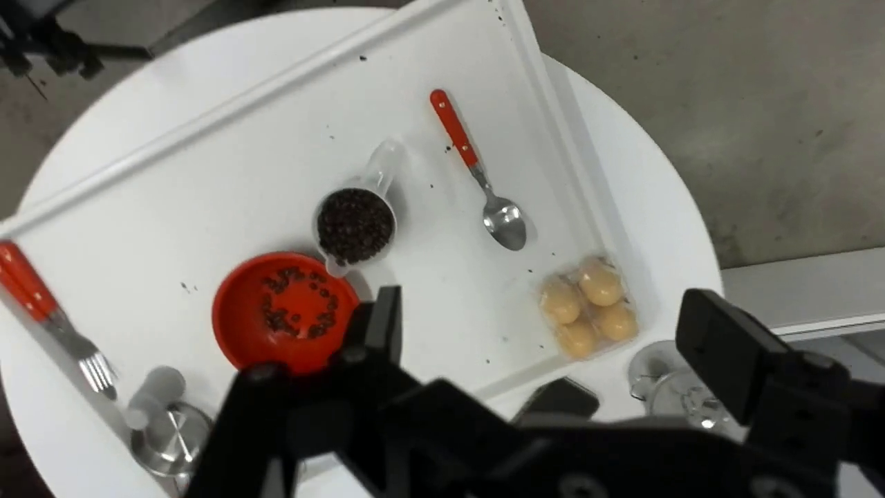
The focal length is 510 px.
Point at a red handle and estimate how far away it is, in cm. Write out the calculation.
Position in the image: (440, 101)
Edge pixels: (434, 90), (474, 165)
Size in pixels = sqrt((474 - 434)^2 + (165 - 90)^2) = 85 px
Actual size ≈ 8.7 cm
Depth = focal length * actual size / size in pixels = 510 * 8.7 / 85 = 52.2 cm
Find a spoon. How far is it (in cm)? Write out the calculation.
Position in the image: (502, 213)
Edge pixels: (438, 89), (518, 249)
Size in pixels = sqrt((518 - 438)^2 + (249 - 89)^2) = 179 px
Actual size ≈ 19.5 cm
Depth = focal length * actual size / size in pixels = 510 * 19.5 / 179 = 55.6 cm
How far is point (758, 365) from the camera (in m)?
0.125
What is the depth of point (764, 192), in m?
1.362
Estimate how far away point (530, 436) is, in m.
0.086
